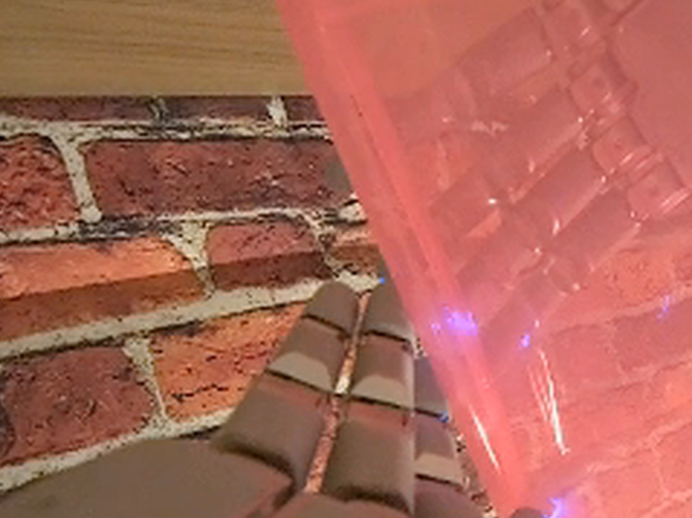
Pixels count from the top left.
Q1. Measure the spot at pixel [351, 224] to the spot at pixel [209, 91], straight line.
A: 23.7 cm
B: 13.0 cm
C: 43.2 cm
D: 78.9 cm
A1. B

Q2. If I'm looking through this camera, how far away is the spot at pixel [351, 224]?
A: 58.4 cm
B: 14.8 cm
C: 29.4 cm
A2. A

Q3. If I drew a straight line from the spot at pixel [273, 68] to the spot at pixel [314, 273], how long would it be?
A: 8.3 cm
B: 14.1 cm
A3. B

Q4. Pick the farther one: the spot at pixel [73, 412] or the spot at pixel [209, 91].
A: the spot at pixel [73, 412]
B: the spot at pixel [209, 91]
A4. B

